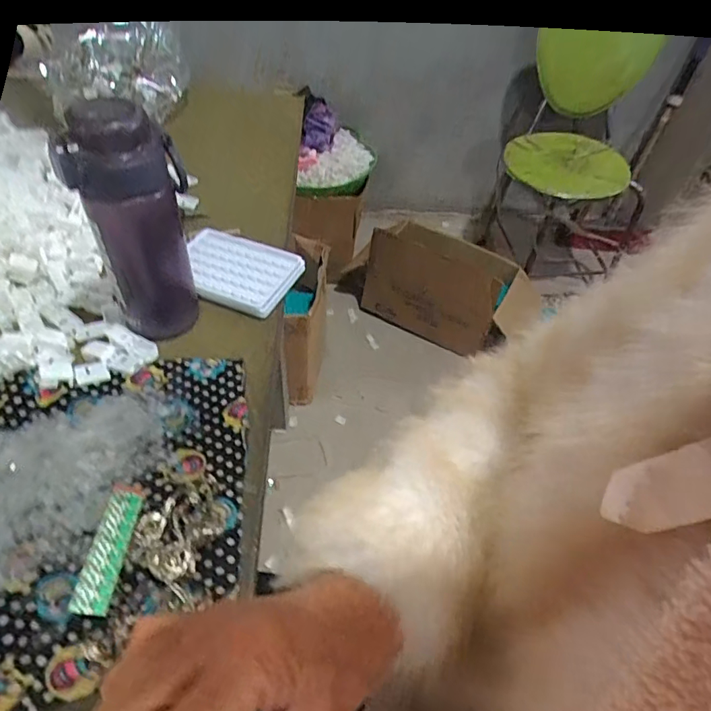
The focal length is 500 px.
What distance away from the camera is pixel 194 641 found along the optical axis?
8.11 inches

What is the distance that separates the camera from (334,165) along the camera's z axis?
5.138 feet

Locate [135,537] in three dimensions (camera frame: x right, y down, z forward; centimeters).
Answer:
(-15.5, 12.9, 35.5)

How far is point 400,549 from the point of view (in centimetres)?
24.5

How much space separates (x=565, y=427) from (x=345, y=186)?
4.664 ft

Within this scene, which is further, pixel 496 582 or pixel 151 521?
pixel 151 521

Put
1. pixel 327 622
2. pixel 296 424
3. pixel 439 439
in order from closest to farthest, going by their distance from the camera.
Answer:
pixel 327 622
pixel 439 439
pixel 296 424

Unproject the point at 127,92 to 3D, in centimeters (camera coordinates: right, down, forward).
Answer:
(-35.2, -40.6, 77.6)

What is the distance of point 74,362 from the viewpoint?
0.46m

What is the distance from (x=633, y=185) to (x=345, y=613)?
152.3cm

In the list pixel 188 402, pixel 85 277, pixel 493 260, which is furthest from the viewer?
pixel 493 260

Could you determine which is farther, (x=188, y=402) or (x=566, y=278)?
(x=566, y=278)

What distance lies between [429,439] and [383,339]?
3.974 ft

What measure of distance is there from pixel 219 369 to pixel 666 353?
373mm

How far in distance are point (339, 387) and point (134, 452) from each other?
944mm

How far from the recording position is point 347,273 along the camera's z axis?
1.60 m

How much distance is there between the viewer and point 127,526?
354mm

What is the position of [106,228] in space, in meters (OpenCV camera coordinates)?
(-0.207, -0.105, 0.417)

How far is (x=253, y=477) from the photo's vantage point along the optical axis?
1.316ft

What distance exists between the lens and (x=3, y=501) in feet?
1.20

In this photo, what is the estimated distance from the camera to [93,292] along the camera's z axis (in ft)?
1.70

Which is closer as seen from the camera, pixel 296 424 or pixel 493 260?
pixel 296 424

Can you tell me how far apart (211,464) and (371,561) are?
20.2cm
